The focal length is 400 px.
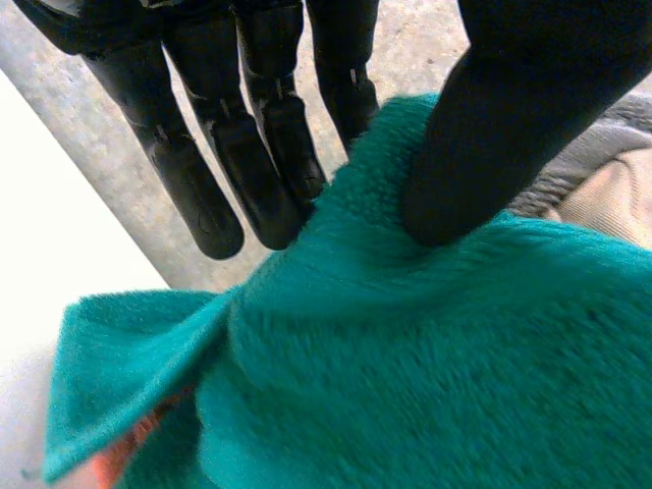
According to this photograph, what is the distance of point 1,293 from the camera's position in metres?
0.256

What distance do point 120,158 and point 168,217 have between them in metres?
0.084

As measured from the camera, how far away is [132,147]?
1.481 feet

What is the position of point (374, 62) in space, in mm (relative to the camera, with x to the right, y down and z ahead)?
(56, -222, 476)

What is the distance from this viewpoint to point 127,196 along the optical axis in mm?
454

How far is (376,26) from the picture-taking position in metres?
0.473

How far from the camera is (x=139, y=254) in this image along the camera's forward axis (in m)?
0.440

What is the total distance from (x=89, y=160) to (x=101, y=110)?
0.058m

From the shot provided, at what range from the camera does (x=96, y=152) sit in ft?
1.466

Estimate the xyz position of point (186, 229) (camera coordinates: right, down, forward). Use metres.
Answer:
(-0.163, -0.021, 0.465)

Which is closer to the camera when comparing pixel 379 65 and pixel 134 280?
pixel 134 280

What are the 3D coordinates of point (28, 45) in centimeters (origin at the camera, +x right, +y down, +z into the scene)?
(-32.5, -22.0, 43.1)

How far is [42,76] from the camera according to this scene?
43.5cm

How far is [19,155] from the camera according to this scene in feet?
1.149

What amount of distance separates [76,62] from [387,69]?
35.2 cm

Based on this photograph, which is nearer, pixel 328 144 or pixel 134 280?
pixel 134 280

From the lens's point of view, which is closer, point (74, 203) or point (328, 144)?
point (74, 203)

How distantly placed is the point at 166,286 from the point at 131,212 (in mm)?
94

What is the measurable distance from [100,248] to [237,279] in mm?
151

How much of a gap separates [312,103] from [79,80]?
259 millimetres

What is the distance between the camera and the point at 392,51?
1.568ft
